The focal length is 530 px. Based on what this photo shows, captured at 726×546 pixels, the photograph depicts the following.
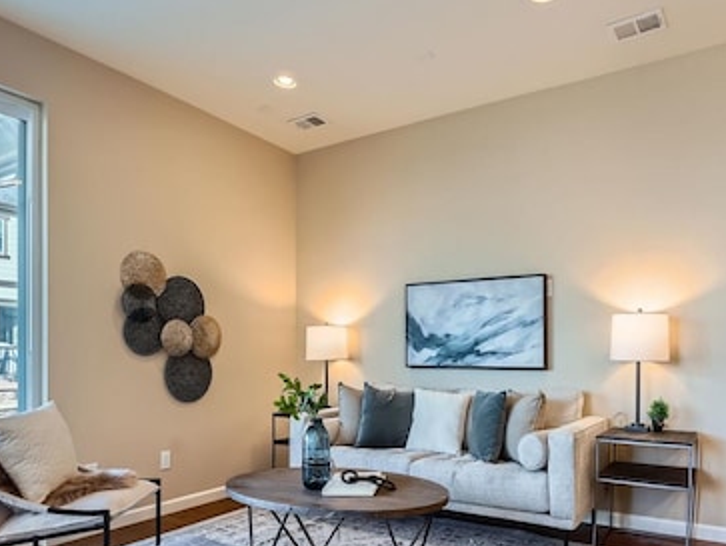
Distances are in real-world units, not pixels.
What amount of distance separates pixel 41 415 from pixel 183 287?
56.9 inches

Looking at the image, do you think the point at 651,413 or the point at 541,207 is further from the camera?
the point at 541,207

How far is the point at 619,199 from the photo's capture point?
3435 millimetres

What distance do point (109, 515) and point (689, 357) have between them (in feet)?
10.7

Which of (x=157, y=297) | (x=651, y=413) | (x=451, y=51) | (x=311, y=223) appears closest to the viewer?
(x=651, y=413)

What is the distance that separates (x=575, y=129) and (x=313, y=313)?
2734mm

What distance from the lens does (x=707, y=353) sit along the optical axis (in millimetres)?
2928

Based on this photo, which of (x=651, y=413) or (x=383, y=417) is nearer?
(x=651, y=413)

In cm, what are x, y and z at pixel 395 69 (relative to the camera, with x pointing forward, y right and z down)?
(376, 26, -132)

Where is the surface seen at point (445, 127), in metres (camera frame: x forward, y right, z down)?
(4.36, 0.69, -1.13)

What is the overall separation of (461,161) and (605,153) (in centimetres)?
112

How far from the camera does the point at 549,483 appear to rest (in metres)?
2.63

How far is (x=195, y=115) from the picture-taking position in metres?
4.58

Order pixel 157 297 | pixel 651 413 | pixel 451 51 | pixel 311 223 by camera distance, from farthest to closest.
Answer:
pixel 311 223 → pixel 157 297 → pixel 451 51 → pixel 651 413

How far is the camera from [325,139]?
499 centimetres

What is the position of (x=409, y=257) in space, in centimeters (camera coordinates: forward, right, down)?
(444, 42, -11)

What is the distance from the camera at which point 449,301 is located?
410cm

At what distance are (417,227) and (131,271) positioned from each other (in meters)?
2.08

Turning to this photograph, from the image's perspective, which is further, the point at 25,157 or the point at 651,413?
the point at 25,157

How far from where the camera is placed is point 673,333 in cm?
307

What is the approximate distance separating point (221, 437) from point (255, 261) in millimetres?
1500

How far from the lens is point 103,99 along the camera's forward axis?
4.04 m

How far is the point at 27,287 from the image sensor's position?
3623mm
